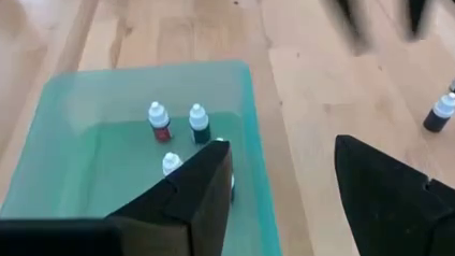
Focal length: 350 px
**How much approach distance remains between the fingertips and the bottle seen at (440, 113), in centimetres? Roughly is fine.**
Close to 22 centimetres.

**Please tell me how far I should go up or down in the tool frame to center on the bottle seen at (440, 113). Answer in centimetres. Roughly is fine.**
Go 9 centimetres down.

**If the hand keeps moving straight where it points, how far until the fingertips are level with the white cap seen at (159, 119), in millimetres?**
Something like 200 millimetres.

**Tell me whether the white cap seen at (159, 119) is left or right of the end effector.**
Left, that's it.

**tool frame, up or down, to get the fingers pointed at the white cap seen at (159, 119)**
The gripper should go down.

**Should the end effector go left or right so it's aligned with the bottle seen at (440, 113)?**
It's right for the bottle seen at (440, 113).

